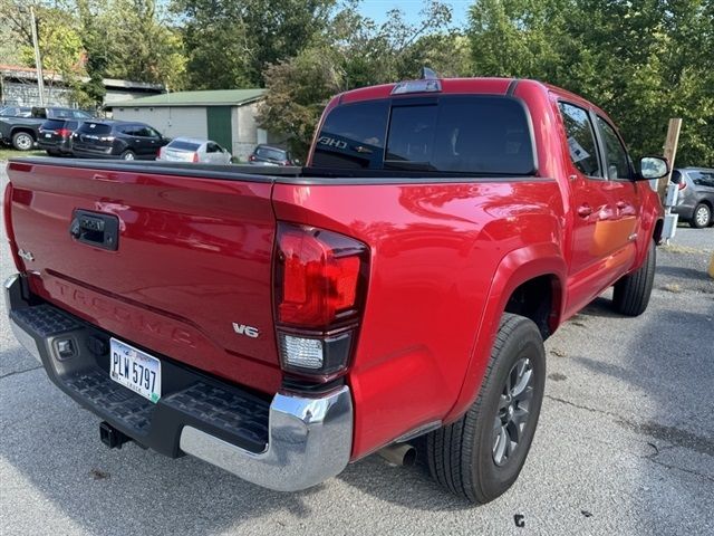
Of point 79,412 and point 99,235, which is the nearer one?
point 99,235

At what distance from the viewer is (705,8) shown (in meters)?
20.5

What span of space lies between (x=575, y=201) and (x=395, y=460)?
73.2 inches

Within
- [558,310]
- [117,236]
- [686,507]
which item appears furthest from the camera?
[558,310]

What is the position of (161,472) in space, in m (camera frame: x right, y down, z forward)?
(-0.99, 1.03, 2.93)

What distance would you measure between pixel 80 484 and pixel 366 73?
29.3 meters

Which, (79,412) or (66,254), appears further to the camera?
(79,412)

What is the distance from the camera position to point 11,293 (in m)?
3.02

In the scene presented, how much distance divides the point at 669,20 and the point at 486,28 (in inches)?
379

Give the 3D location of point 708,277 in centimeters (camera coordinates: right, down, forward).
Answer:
(484, 13, 798)

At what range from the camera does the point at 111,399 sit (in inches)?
97.2

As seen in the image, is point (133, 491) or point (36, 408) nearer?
point (133, 491)

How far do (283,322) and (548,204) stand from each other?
1723 millimetres

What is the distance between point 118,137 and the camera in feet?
68.9

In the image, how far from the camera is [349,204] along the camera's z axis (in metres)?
1.79

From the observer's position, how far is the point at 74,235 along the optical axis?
8.00 ft

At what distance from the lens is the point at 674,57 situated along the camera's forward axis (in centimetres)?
2077

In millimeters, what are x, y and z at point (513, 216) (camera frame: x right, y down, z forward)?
(684, -226, 2533)

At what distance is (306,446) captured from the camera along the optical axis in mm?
1752

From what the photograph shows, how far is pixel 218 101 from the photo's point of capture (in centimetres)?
3030

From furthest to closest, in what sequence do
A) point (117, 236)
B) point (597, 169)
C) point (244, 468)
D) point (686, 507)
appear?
point (597, 169)
point (686, 507)
point (117, 236)
point (244, 468)

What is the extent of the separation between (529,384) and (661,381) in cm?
192

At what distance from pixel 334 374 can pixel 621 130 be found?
22993 millimetres
